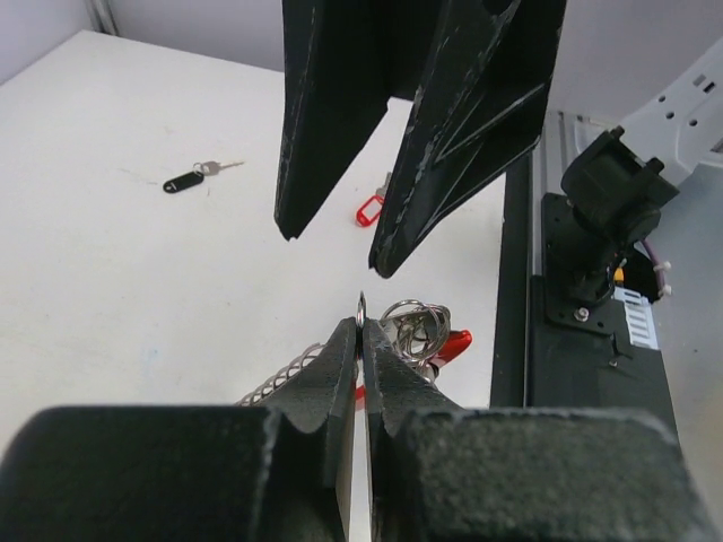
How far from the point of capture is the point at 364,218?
506 mm

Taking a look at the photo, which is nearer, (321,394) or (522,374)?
(321,394)

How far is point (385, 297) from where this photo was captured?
452mm

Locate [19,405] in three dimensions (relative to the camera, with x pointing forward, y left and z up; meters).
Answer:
(0.354, 0.278, -0.103)

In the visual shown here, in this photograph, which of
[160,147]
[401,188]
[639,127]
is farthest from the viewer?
[160,147]

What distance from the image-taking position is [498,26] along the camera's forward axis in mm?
112

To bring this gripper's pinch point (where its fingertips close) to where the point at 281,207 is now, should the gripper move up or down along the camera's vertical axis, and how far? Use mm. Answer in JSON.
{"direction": "up", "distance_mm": 41}

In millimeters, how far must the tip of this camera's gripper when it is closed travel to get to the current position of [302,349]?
269

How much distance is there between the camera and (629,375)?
41.7 centimetres

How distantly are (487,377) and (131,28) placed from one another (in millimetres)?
802

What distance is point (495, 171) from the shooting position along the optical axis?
15.7cm

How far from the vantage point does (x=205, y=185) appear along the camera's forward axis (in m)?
0.524

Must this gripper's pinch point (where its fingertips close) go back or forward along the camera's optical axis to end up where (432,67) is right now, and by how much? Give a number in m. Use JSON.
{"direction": "back", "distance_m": 0.034}

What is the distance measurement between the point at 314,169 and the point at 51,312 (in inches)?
14.96

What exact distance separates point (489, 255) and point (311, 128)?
0.392 metres

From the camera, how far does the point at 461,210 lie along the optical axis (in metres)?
0.541

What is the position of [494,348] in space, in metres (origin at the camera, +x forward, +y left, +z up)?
(0.432, -0.127, -0.069)

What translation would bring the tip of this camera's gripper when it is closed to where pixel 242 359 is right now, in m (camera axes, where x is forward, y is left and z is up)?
(0.247, 0.107, -0.056)

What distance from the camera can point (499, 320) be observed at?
454 mm

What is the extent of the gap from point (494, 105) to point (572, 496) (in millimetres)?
135

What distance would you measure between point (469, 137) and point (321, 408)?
9.8 cm

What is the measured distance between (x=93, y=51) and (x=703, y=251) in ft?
2.949

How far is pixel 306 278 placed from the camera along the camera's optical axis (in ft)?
1.500

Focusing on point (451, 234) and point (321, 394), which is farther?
point (451, 234)

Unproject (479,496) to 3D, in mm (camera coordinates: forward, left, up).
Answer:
(30, -8, -15)

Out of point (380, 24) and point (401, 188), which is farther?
point (380, 24)

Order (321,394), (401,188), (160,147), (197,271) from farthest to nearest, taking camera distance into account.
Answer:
(160,147) > (197,271) > (401,188) > (321,394)
